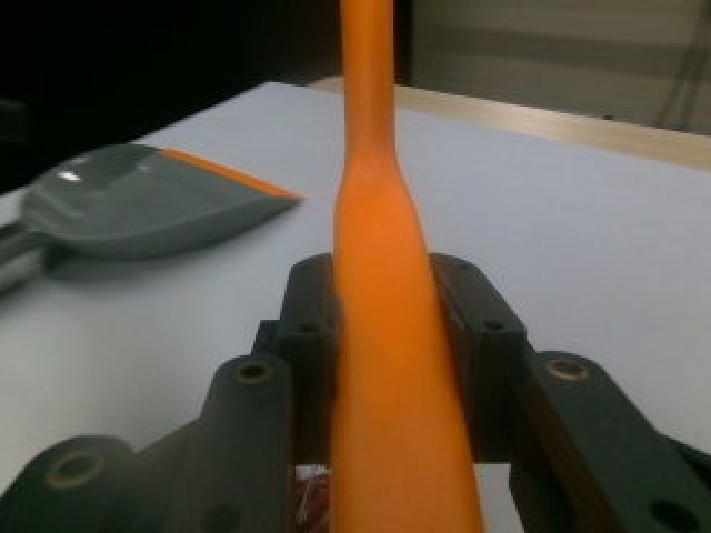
Operator: what's the real distance the point at [487, 129] to the point at [534, 292]
Robot: It comes to 7.8 inches.
Operator: In the actual world, the point at [214, 165] is how far from the point at [434, 218]?
Robot: Roughly 7.9 inches in a straight line.
Operator: Less than 9 inches between the lens and the point at [278, 98]? True or false?
Robot: False
Operator: Work out how far the point at [487, 129] is from the camera's viewpoint.
Robot: Approximately 15.6 inches.
Operator: depth of the point at [434, 218]
Robot: About 12.0 inches from the camera.
Operator: What distance separates the point at [636, 265] from the camera?
Robot: The point at [636, 265] sits about 9.9 inches away.
Operator: what is distance of the point at [47, 294] to the camera
Robot: About 11.3 inches.
